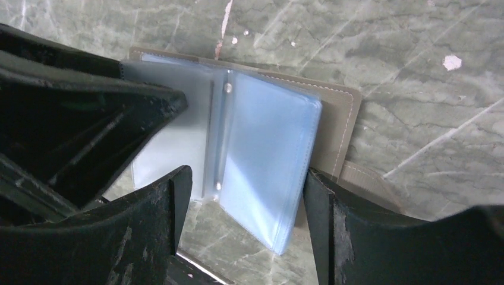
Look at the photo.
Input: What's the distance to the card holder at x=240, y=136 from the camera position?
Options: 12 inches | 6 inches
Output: 6 inches
